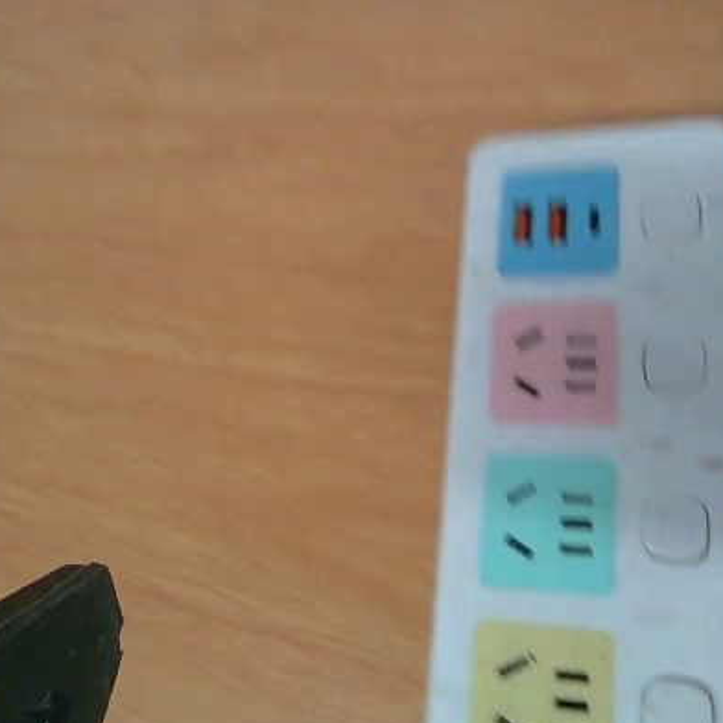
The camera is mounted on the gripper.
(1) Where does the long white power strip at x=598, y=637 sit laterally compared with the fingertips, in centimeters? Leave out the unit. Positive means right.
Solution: +3.6
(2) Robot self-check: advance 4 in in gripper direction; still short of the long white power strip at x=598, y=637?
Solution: No
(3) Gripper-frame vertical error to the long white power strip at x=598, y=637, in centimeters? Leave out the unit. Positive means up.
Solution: -6.5
